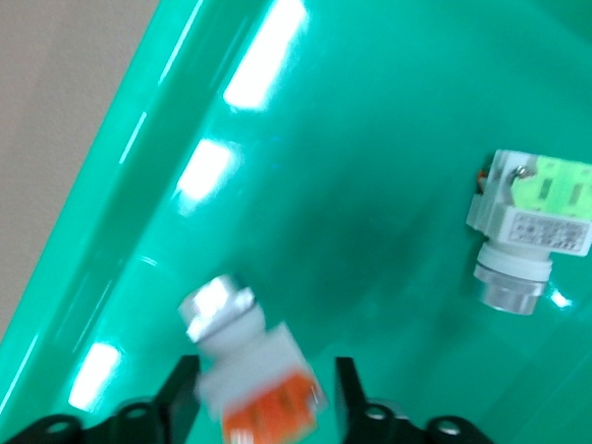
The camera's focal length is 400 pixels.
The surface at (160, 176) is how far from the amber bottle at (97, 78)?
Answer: not visible
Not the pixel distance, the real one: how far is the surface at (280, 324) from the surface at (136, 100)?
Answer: ~114 millimetres
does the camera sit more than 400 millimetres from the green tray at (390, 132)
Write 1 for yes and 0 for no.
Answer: 0
